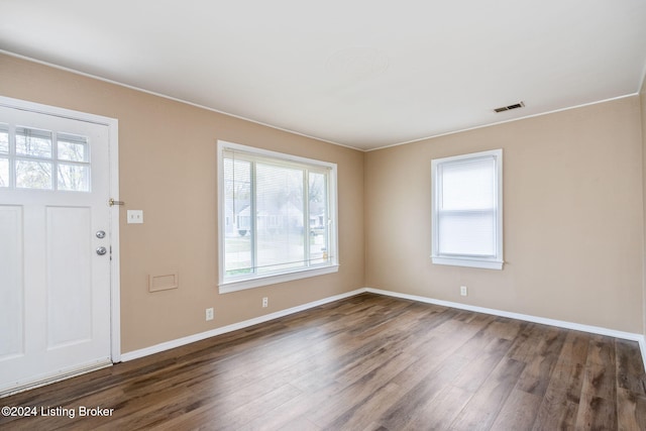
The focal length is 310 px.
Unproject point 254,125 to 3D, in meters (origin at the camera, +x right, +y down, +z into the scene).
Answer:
(-0.86, -1.13, 3.92)

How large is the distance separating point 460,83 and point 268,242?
2.82 m

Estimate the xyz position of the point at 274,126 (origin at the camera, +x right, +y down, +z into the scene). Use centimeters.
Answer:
(-65, -118, 411)

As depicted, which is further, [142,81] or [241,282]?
[241,282]

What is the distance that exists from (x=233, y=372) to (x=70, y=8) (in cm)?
278

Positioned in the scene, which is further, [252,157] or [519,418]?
[252,157]

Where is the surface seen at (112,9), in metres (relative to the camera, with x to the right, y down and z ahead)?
(-1.26, -1.24, 1.86)

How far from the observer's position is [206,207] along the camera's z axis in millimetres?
3438

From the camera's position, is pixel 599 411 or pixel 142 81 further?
pixel 142 81

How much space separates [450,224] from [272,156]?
2.72m

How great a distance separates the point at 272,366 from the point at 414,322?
1.95 meters

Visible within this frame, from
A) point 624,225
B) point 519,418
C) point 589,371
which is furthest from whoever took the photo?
point 624,225

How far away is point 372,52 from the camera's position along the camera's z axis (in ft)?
7.76

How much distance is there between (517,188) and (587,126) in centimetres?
94

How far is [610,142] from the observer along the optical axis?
3328 mm

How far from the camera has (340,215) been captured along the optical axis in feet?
16.8

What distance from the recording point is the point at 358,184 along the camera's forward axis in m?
5.46

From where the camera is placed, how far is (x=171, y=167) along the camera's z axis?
3.17 metres

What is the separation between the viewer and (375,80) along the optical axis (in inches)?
111

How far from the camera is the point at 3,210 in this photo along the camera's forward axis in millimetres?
2314

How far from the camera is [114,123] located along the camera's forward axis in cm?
280

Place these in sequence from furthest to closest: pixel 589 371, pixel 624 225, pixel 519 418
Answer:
pixel 624 225 → pixel 589 371 → pixel 519 418

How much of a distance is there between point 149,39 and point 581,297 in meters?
4.83
